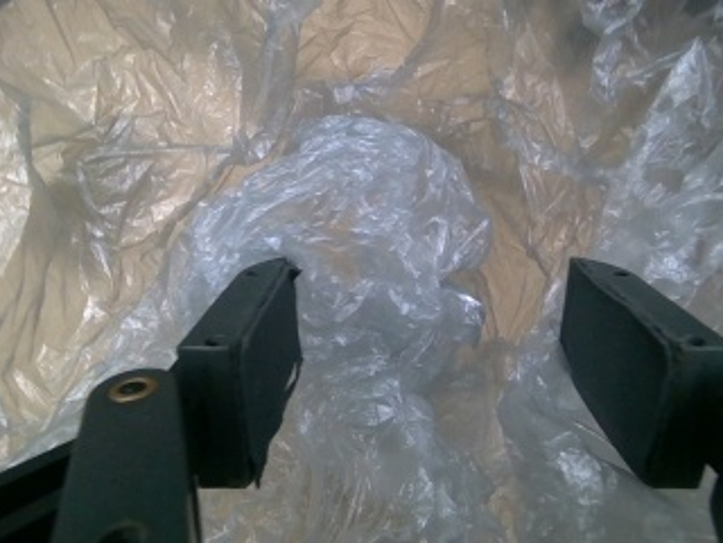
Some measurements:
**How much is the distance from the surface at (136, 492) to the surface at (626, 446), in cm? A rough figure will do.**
7 cm

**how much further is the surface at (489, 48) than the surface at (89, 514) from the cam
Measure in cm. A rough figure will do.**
13 cm

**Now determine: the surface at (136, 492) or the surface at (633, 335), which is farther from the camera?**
the surface at (633, 335)

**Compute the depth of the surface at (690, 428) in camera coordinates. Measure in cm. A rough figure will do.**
7 cm

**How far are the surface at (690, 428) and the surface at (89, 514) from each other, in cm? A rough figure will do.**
8 cm

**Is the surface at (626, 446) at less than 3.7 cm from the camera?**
nope

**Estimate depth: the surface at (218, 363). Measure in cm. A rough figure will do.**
7 cm

